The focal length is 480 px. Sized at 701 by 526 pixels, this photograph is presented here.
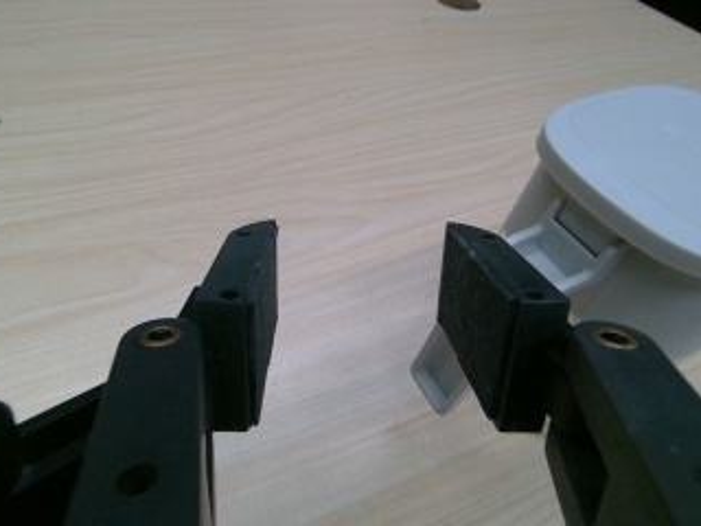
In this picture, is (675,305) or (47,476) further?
(675,305)

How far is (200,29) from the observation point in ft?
1.305

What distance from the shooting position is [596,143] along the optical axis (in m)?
0.138

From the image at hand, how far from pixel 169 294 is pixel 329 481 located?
0.111 m

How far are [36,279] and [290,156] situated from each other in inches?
6.20

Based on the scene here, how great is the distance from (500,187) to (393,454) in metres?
0.192

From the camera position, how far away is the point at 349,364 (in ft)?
0.694

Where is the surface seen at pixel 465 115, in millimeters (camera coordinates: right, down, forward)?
(87, -113, 365)

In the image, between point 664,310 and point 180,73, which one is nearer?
point 664,310

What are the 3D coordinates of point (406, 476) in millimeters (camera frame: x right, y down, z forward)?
(21, 82, 183)

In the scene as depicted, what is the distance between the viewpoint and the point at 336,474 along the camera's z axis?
0.180m

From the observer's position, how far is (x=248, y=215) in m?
0.261

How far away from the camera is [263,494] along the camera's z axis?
0.171m

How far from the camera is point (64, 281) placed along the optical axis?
0.711ft

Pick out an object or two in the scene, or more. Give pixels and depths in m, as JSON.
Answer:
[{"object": "container", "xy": [669, 209], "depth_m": 0.123}]

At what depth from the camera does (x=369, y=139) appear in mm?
326

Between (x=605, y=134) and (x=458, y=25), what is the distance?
39.1 centimetres

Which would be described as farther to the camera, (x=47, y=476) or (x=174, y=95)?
(x=174, y=95)
